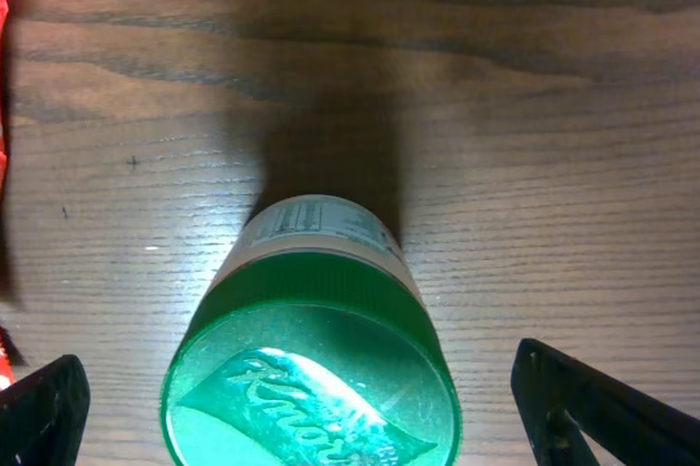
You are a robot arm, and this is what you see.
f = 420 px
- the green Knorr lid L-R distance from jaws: 4 millimeters right.
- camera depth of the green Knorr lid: 88 millimeters.
